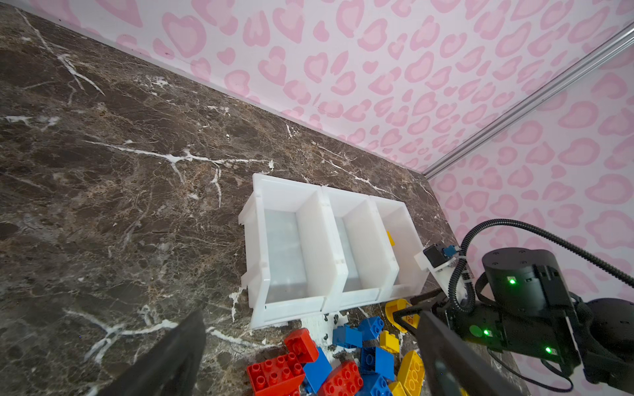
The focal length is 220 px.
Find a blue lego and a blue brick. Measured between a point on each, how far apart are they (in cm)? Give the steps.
Blue lego: pixel (377, 359), depth ≈ 33.1 cm
Blue brick: pixel (370, 327), depth ≈ 34.6 cm
Difference across the image ≈ 3.6 cm
Depth difference = 34.6 - 33.1 = 1.5 cm
Distance = sqrt(difference across the image^2 + depth difference^2) = sqrt(3.6^2 + 1.5^2) = 3.9 cm
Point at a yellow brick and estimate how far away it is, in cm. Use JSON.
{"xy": [410, 376], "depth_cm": 36.2}
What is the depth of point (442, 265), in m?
0.35
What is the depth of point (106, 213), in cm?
26.6
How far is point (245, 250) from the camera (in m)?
0.34
